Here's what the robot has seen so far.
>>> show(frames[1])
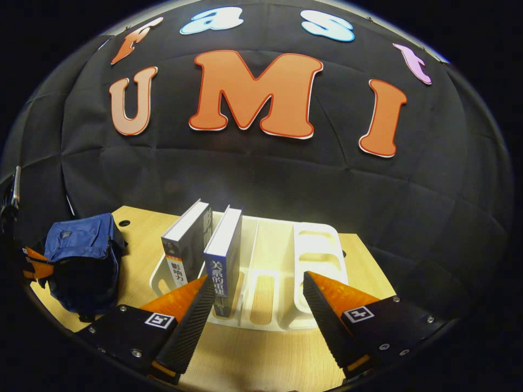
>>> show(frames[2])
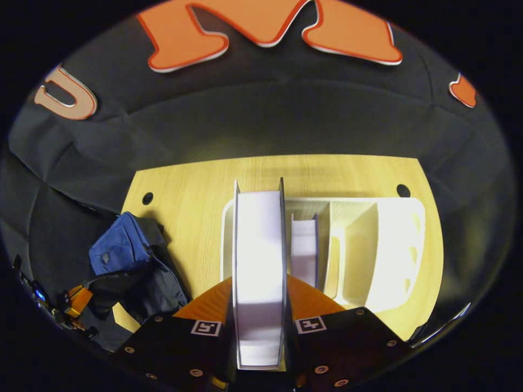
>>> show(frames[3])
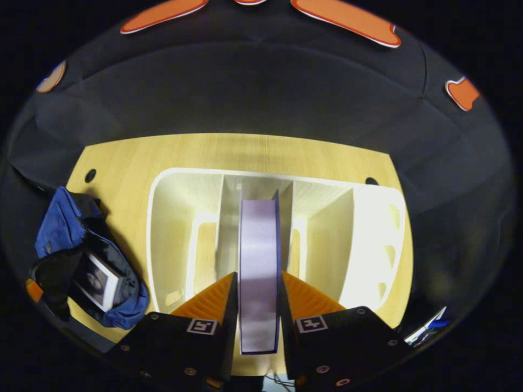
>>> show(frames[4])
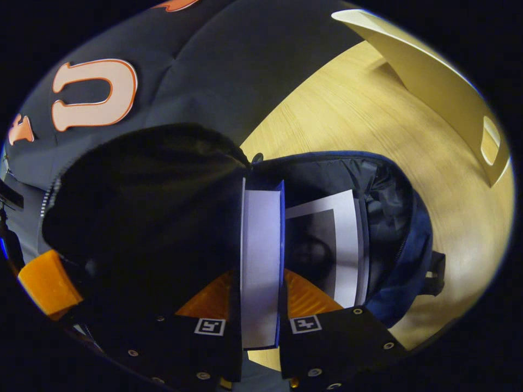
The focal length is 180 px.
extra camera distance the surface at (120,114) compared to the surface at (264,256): 182 millimeters
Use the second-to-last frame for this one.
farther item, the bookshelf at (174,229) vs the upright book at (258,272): The bookshelf
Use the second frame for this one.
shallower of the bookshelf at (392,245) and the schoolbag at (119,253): The bookshelf
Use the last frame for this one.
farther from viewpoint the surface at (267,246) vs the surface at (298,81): The surface at (298,81)
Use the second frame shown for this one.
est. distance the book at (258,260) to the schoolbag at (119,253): 494 millimeters
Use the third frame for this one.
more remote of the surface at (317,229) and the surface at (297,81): The surface at (317,229)
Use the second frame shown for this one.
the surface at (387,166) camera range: 465 millimeters
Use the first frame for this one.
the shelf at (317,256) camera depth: 319 millimeters
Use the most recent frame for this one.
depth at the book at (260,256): 118 millimeters
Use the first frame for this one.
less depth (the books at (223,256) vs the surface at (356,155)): The books at (223,256)
